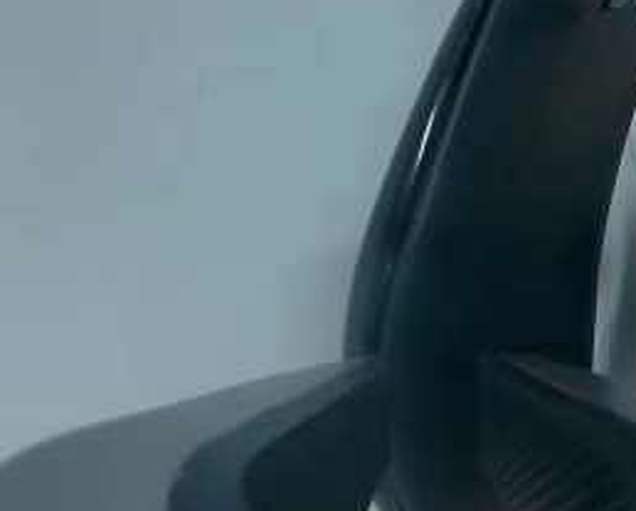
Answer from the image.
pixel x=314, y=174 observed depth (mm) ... 147
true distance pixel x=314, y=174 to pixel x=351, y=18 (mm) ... 73
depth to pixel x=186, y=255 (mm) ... 131
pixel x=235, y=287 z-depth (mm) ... 140
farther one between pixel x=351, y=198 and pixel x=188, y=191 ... pixel x=351, y=198
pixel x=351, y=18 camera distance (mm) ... 144
